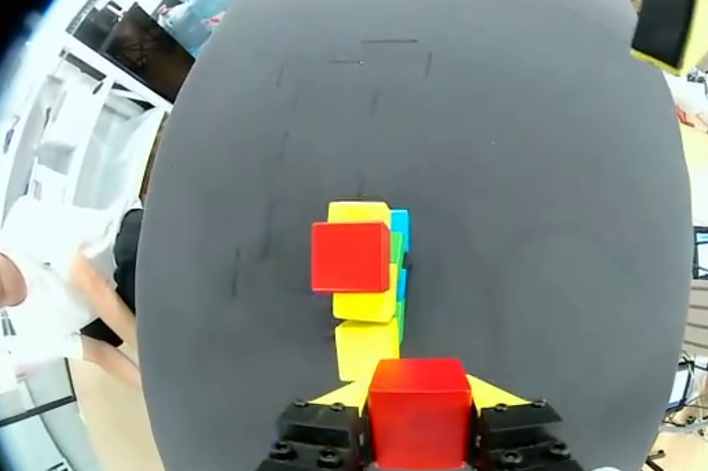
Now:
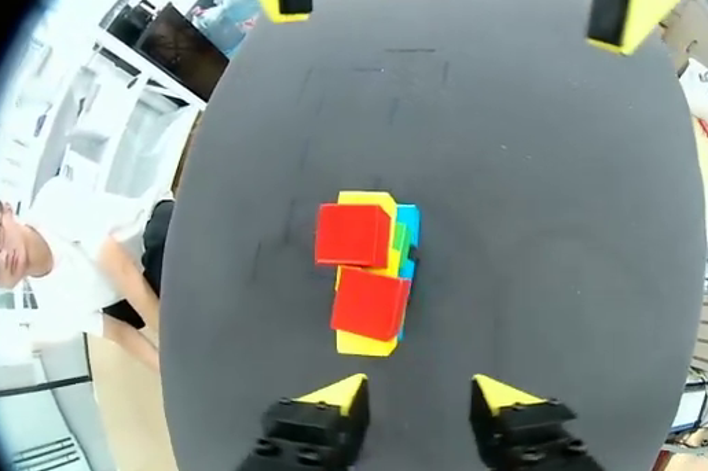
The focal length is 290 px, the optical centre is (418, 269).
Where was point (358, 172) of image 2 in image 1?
[341, 171]
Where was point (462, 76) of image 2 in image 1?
[446, 67]
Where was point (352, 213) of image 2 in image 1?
[351, 232]
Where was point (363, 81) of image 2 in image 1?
[341, 74]
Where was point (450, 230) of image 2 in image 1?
[439, 230]
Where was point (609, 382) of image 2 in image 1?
[600, 372]
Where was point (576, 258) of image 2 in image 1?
[566, 255]
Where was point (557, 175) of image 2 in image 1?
[546, 170]
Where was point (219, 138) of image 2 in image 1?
[188, 139]
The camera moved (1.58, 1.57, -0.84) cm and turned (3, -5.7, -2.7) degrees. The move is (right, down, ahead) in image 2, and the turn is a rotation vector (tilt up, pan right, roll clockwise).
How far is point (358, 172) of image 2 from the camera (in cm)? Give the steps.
Same point in image 1: (341, 171)
Lens distortion: too large to triangulate
Depth by eye ≈ 25.9 cm
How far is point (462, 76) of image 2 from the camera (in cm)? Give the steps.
Same point in image 1: (446, 67)
Lens distortion: too large to triangulate
Depth by eye ≈ 25.4 cm
